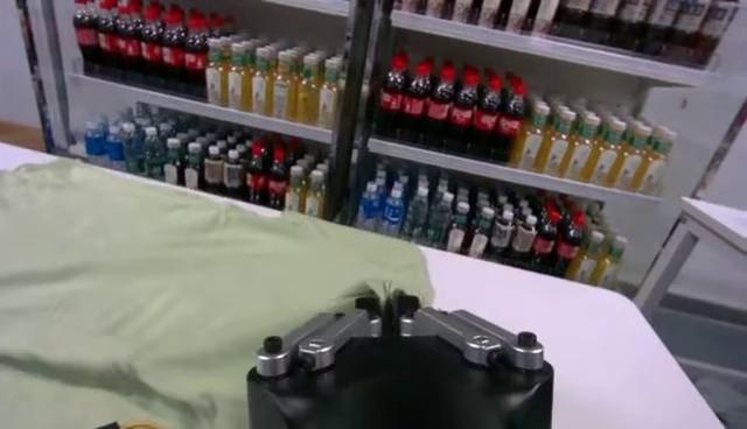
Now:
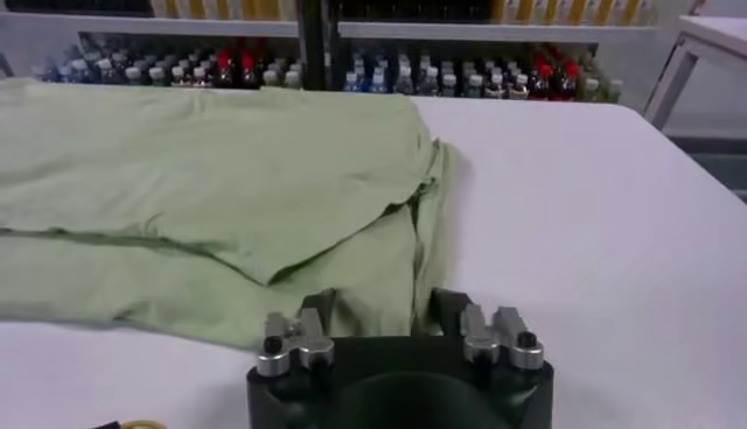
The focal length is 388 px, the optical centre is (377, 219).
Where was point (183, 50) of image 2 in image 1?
[224, 131]
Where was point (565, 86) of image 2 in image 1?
[572, 234]
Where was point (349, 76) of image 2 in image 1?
[370, 186]
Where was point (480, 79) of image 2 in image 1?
[492, 213]
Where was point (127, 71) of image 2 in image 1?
[169, 141]
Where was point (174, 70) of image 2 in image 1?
[211, 149]
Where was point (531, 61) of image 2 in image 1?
[542, 203]
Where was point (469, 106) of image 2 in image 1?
[475, 267]
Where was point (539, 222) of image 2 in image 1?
out of view
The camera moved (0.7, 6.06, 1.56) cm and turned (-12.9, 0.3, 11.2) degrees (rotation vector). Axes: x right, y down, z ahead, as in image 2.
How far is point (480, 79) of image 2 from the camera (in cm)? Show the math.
Match in image 1: (492, 213)
Lens distortion: small
Corrected for the turn = (492, 213) rotated by (12.9, -0.3, -11.2) degrees = (482, 101)
Shift in y = 101 - 79 = 22 px
Pixels from centre = 101 - 219 = -118 px
Depth = (focal length · move down - pixels from centre · move ahead) / shift = (388 · 6.06 - (-118) · 1.56) / 22 = (2351.28 - (-184.08)) / 22 = 2535.36 / 22 = 115.2 cm
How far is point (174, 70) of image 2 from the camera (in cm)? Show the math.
Match in image 1: (211, 149)
Lens distortion: small
Corrected for the turn = (211, 149) rotated by (12.9, -0.3, -11.2) degrees = (179, 91)
Shift in y = 91 - 70 = 21 px
Pixels from centre = 91 - 219 = -128 px
Depth = (focal length · move down - pixels from centre · move ahead) / shift = (388 · 6.06 - (-128) · 1.56) / 21 = (2351.28 - (-199.68)) / 21 = 2550.96 / 21 = 121.5 cm
